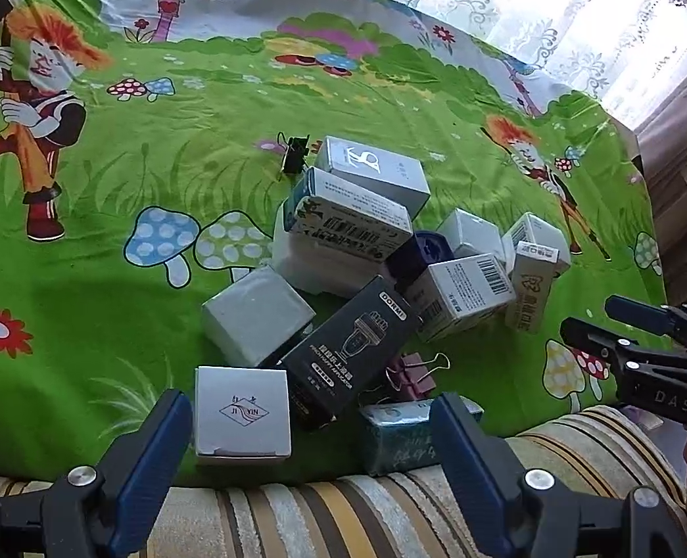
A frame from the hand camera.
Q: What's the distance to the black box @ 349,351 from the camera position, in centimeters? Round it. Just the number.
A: 20
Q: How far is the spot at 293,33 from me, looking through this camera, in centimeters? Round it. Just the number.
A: 47
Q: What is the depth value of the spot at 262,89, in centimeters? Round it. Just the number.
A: 37
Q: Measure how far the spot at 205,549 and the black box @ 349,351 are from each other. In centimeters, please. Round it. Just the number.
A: 12
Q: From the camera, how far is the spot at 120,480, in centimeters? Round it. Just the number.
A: 7
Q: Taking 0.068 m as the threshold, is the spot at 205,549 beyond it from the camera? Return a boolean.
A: True
